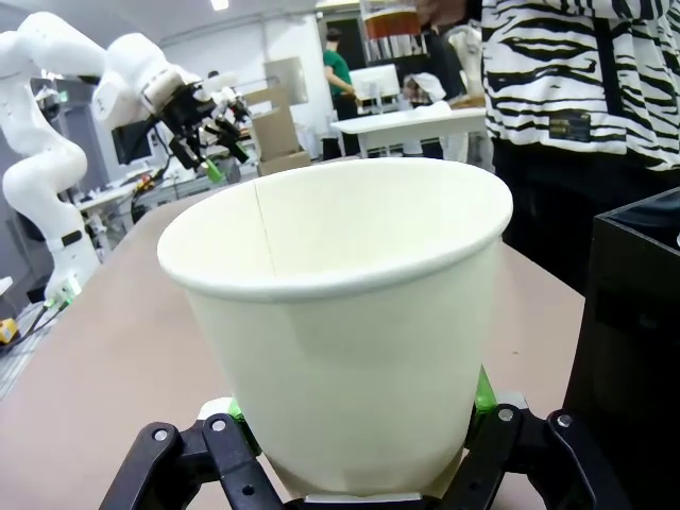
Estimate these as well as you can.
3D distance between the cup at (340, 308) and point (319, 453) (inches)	1.7
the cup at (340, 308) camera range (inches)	2.4
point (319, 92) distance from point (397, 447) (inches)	268.6
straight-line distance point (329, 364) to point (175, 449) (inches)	2.3
